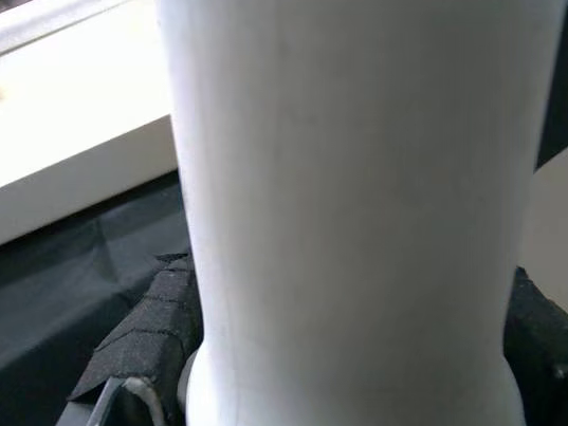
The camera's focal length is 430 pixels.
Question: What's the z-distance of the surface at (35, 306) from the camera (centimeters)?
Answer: around 21.8 centimeters

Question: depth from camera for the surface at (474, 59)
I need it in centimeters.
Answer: around 4.4 centimeters

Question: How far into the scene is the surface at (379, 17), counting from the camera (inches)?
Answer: around 1.6 inches

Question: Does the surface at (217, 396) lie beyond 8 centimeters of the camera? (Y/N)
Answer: N

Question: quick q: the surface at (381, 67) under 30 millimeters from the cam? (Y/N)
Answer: N

